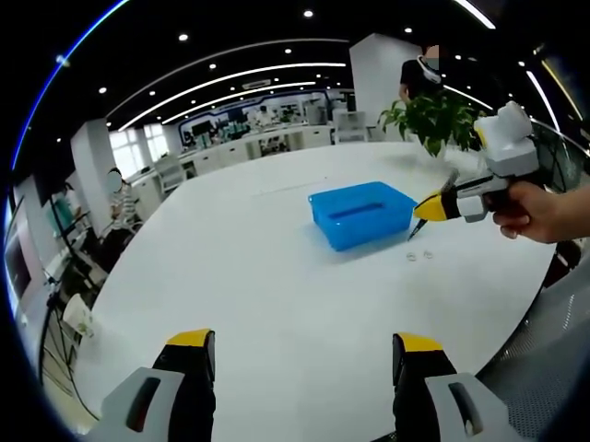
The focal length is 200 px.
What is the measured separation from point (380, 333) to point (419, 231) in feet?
0.712

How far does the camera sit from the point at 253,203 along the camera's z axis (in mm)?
492

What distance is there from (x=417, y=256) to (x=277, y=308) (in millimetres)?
218

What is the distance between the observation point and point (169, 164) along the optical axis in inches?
82.85

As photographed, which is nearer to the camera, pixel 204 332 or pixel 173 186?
pixel 204 332

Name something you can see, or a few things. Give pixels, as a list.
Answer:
- tweezers (418, 227)

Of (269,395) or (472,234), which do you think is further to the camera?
(472,234)

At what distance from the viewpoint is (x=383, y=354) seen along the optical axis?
0.162m

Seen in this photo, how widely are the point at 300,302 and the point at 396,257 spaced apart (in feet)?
0.519

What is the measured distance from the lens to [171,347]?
7.0 centimetres

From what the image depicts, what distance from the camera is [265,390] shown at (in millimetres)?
146

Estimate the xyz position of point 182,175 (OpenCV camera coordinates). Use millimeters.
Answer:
(-1731, -915, 2246)

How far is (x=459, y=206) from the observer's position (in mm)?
158

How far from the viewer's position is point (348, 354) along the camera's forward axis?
0.560ft

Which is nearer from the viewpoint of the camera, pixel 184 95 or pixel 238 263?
pixel 238 263

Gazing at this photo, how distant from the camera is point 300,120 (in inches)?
184.25

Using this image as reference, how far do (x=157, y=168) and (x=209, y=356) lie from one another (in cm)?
309.3

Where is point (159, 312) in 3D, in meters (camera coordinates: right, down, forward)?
(-0.234, 0.116, 0.230)
